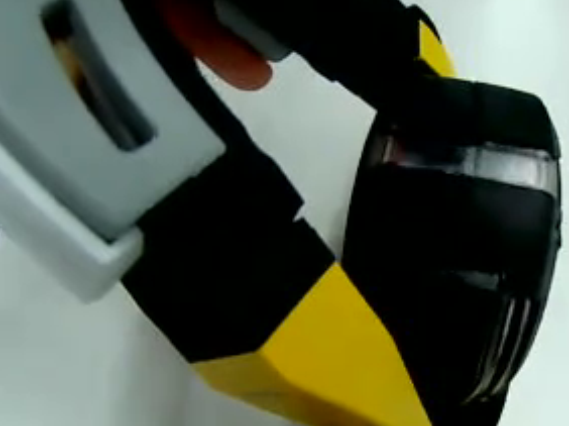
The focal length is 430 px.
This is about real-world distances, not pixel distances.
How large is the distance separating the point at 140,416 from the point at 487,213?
0.140 metres

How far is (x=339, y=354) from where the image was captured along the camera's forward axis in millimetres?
59

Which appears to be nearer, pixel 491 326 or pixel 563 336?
pixel 491 326

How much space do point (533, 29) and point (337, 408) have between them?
301mm

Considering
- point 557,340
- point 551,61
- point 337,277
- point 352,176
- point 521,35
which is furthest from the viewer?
point 521,35

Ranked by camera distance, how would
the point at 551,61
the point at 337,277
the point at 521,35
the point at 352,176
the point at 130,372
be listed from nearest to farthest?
the point at 337,277 < the point at 130,372 < the point at 352,176 < the point at 551,61 < the point at 521,35

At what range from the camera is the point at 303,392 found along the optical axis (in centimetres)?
5.7

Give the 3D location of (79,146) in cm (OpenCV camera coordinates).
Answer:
(-2.5, -0.8, 4.6)

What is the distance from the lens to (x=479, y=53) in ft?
0.774

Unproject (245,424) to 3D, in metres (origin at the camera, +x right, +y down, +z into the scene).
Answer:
(-0.017, 0.070, 0.133)

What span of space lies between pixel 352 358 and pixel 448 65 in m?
0.103

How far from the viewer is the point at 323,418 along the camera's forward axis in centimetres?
6.5

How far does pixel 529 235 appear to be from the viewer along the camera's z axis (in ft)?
0.218

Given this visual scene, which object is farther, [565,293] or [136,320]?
[136,320]

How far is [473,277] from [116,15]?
0.236 ft

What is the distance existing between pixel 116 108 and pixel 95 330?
14.7 centimetres

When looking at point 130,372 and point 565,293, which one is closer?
point 565,293

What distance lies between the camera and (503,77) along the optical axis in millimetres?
218

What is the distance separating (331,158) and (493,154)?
128 mm

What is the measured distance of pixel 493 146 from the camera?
7.4cm

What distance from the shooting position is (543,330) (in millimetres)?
127

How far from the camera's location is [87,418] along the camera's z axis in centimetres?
14.7

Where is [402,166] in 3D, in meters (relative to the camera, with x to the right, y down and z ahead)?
(0.022, -0.009, 0.078)
